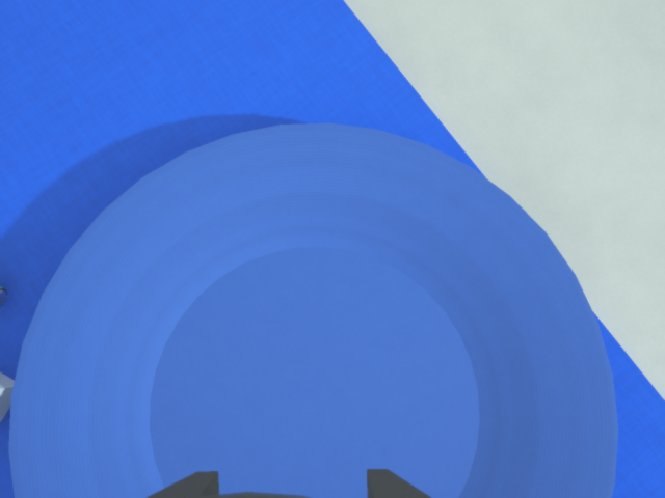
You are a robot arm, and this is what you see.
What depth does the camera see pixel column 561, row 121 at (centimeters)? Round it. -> ~28 cm
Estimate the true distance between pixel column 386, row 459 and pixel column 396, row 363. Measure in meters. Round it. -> ~0.04 m
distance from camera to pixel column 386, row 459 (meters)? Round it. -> ~0.25 m
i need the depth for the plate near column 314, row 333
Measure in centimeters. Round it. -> ~25 cm
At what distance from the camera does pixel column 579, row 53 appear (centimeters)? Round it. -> ~28 cm
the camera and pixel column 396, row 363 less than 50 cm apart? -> yes
